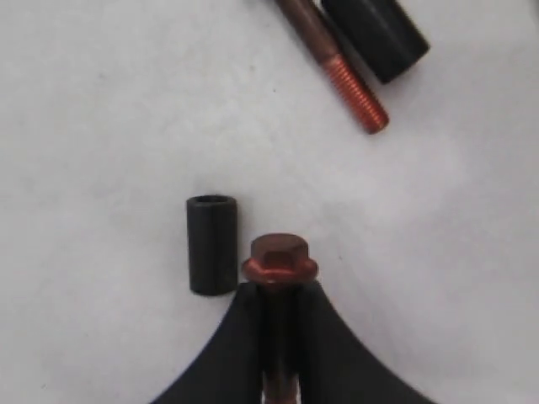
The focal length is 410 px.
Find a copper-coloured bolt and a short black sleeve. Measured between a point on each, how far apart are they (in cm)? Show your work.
Copper-coloured bolt: pixel (280, 259), depth ≈ 9.7 cm
Short black sleeve: pixel (211, 245), depth ≈ 13.8 cm
Difference in the image plane ≈ 2.3 cm
Depth difference = 13.8 − 9.7 = 4.1 cm
Total distance = √(difference in the image plane² + depth difference²) = √(2.3² + 4.1²) = 4.7 cm
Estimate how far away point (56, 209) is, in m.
0.151
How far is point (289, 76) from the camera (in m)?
0.138
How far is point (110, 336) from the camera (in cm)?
16.3
